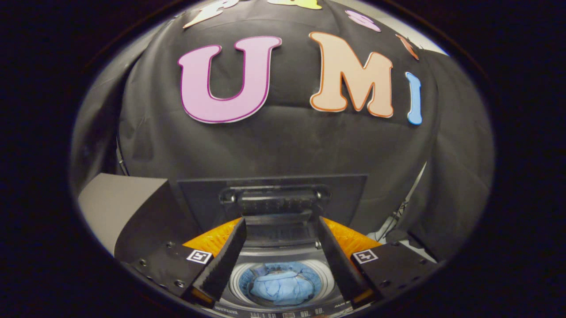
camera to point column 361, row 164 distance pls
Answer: 45.7 cm
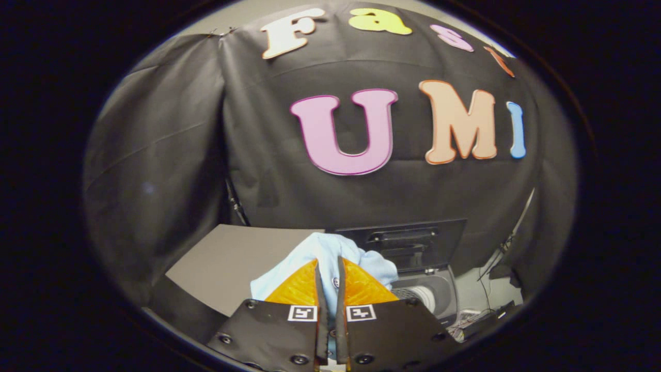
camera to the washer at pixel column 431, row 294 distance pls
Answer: 36.1 cm
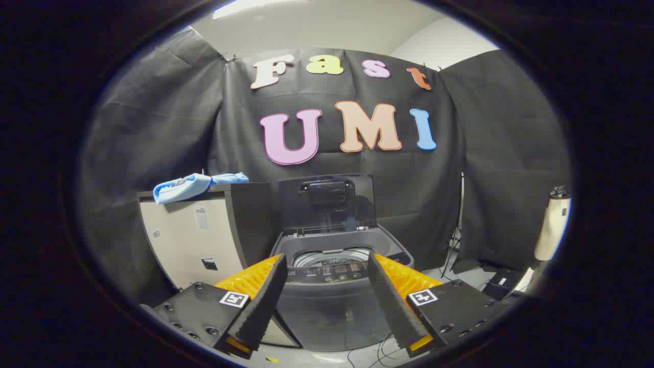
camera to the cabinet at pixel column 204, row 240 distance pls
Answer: 28.1 cm
